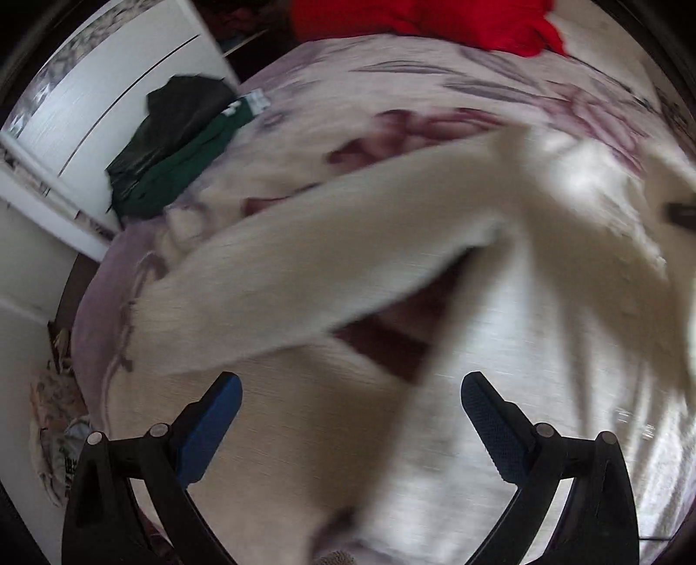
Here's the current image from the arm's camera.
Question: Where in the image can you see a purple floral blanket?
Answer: column 435, row 100

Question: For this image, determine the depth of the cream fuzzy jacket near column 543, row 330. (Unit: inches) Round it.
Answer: 7 inches

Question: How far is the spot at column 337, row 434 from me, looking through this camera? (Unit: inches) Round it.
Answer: 7 inches

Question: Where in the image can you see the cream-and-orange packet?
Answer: Not in this picture

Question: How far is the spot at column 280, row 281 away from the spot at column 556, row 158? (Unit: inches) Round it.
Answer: 13 inches

